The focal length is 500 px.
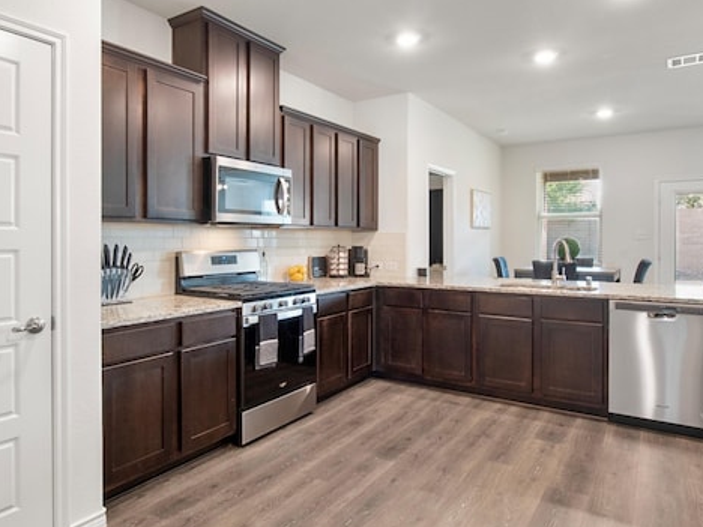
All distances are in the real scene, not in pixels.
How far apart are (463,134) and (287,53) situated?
10.5ft

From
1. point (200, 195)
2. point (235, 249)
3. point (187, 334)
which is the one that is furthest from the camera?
point (235, 249)

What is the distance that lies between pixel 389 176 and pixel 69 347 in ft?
12.2

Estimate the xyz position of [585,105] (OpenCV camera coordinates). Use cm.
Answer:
(262, -177, 573)

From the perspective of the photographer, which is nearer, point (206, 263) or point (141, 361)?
point (141, 361)

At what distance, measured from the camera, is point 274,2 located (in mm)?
3128

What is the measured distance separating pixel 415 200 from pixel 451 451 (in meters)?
2.80

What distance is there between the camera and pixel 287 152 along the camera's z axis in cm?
393

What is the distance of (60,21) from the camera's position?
1.92 m

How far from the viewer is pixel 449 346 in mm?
4114

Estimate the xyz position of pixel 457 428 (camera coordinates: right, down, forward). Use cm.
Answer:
(69, 109, 332)

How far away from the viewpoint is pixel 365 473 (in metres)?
2.64

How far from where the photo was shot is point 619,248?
7.36 m

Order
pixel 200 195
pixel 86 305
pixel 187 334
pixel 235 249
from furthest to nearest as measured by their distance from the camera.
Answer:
pixel 235 249, pixel 200 195, pixel 187 334, pixel 86 305

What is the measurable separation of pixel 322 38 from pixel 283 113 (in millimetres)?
621

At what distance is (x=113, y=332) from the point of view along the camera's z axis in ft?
7.31

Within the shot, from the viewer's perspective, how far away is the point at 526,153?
7988 millimetres

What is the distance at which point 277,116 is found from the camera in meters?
3.81

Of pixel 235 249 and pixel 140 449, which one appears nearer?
pixel 140 449

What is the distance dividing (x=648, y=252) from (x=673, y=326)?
448 cm

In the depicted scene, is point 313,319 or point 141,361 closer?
point 141,361

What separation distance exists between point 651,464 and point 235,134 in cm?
322

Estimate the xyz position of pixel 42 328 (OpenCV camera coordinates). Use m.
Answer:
(-1.20, 0.25, 1.88)
